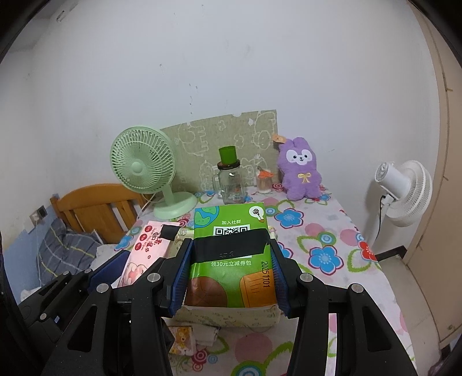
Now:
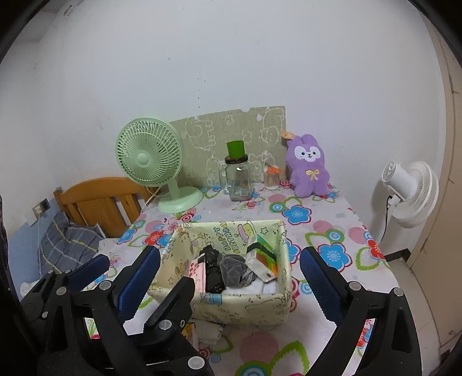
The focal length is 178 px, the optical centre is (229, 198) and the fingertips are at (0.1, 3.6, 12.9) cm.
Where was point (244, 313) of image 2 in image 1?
[237, 317]
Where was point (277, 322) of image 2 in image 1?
[269, 324]
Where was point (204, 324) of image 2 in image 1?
[201, 327]
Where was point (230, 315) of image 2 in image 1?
[224, 318]
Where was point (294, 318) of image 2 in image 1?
[287, 320]
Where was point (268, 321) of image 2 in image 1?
[261, 323]
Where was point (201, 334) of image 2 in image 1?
[198, 336]
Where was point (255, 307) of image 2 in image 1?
[247, 311]
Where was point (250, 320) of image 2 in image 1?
[243, 322]
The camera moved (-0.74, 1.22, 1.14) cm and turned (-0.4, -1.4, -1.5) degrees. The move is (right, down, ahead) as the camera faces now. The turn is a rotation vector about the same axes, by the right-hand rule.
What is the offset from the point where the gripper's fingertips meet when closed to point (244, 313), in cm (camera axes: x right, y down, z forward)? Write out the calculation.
In image 1: (237, 317)
Lens distortion: too large to triangulate
Estimated depth: about 19.9 cm
Right of the camera: about 1.9 cm
Down from the camera: about 15.2 cm
From the fingertips = (right, down, depth) - fingertips = (1.9, 15.2, 19.9) - (0.1, 3.6, 12.9) = (1.8, 11.6, 7.0) cm
Between the fingers? no
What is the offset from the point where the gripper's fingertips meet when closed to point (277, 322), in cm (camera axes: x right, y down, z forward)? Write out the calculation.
In image 1: (269, 324)
Lens distortion: too large to triangulate
Estimated depth: about 21.0 cm
Right of the camera: about 7.0 cm
Down from the camera: about 18.4 cm
From the fingertips = (right, down, depth) - fingertips = (7.0, 18.4, 21.0) - (0.1, 3.6, 12.9) = (6.9, 14.8, 8.1) cm
Between the fingers? no
